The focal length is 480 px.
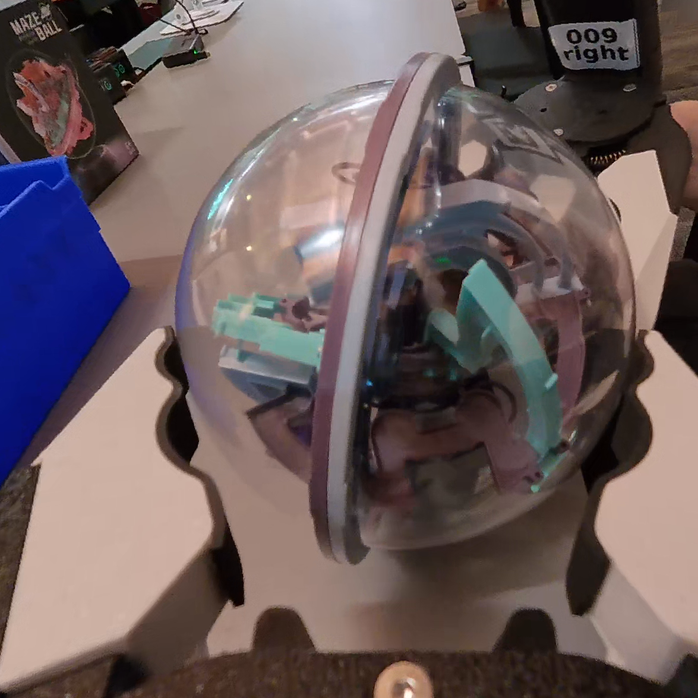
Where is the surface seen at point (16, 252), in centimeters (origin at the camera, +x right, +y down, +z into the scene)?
(-19.3, -5.6, 31.3)

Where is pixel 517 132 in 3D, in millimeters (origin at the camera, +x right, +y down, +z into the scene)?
(46, -58, 126)

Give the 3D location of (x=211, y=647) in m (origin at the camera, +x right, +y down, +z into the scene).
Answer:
(-0.055, 0.123, 0.201)

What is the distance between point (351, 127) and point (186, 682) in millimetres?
119

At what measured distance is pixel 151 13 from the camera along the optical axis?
3824 millimetres

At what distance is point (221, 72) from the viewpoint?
0.858m

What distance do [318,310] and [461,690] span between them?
0.079m

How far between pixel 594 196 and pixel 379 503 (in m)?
0.101

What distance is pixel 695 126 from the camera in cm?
26.1

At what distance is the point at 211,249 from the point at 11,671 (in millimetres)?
94

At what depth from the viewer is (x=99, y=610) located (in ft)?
0.212

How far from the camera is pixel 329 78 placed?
70.6 centimetres

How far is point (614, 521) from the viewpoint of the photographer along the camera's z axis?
0.068 meters

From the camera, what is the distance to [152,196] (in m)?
0.542

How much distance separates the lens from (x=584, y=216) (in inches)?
4.77

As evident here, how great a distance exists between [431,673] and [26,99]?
23.91 inches

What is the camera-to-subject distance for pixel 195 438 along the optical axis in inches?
4.33

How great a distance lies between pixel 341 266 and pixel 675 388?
75 mm
